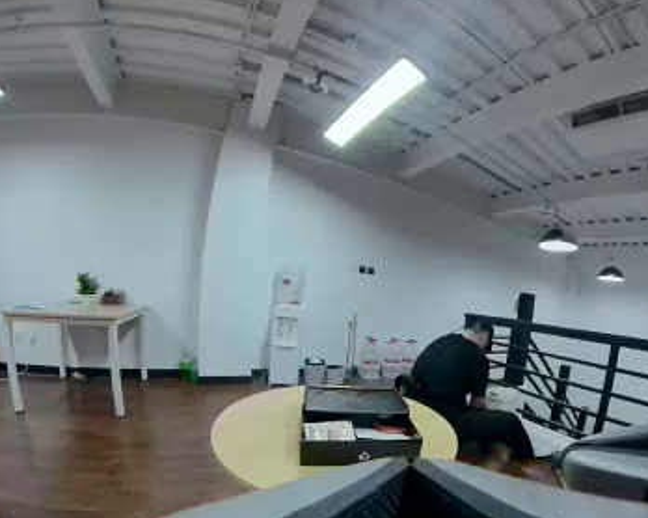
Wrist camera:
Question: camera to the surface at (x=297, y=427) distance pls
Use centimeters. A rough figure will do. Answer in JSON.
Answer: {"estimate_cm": 60}

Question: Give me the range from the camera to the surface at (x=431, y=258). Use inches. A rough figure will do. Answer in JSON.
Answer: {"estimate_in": 149}

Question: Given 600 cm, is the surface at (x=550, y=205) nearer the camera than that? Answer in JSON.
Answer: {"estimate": true}

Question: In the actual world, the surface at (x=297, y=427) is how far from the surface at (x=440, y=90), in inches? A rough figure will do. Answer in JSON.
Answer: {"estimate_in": 111}

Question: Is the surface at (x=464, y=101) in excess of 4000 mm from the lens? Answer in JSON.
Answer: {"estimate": false}

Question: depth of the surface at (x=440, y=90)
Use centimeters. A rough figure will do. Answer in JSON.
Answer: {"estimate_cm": 232}

